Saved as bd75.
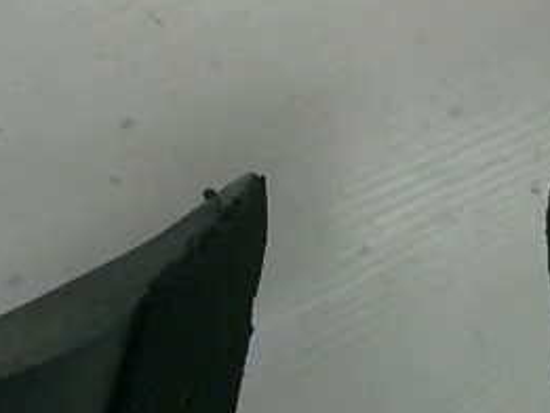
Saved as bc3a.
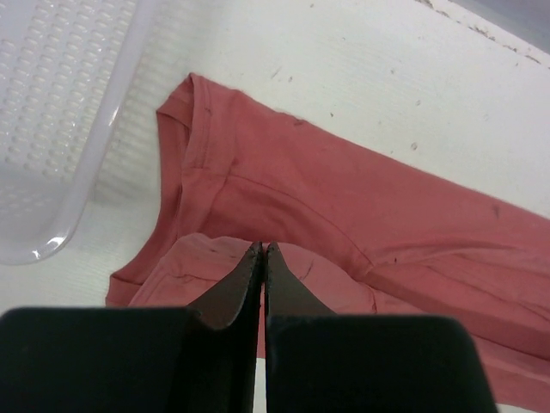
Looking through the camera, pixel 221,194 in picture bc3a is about 32.3cm away.
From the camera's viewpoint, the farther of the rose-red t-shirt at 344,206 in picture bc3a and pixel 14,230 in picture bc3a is the rose-red t-shirt at 344,206 in picture bc3a.
